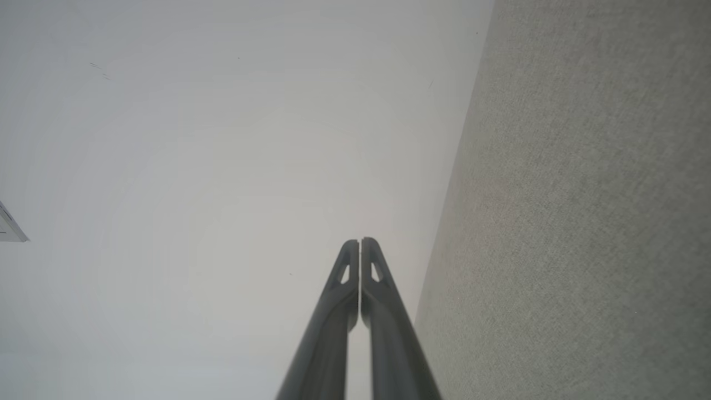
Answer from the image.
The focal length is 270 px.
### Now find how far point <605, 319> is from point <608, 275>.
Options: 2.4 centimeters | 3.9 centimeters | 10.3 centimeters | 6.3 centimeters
2.4 centimeters

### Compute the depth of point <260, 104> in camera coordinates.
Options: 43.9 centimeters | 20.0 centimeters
43.9 centimeters

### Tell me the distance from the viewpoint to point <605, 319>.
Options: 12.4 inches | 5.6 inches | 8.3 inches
5.6 inches

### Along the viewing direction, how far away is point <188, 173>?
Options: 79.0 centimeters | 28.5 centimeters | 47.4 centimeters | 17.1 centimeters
47.4 centimeters

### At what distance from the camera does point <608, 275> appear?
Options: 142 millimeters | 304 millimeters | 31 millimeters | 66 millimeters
142 millimeters

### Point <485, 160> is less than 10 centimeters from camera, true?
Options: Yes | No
No

